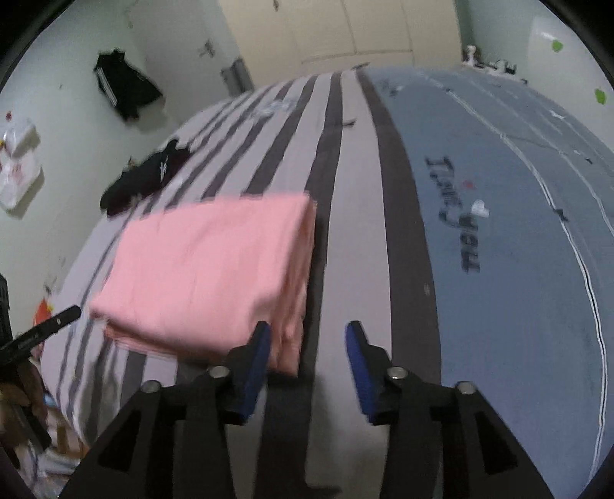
Give me the depth of the point at (394, 123). (in m) Return JSON.
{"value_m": 0.368}

Quick one: the point at (443, 287) nearer the lens than the point at (352, 208)? Return JSON.
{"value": true}

Depth to the point at (338, 312), please. (in m) Return JSON.
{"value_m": 0.195}

